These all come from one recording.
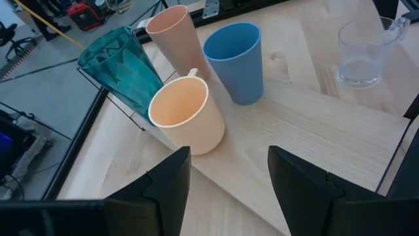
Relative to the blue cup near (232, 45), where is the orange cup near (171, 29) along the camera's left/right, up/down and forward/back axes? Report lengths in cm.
left: 9.2, then up: 2.3, then back: 0.3
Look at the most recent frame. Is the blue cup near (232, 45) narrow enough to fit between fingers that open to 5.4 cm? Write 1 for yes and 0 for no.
0
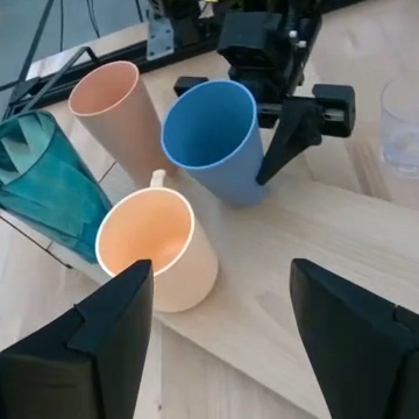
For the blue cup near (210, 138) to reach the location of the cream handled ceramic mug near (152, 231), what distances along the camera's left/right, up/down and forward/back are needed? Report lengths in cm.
left: 5.4, then down: 8.6, then back: 0.6
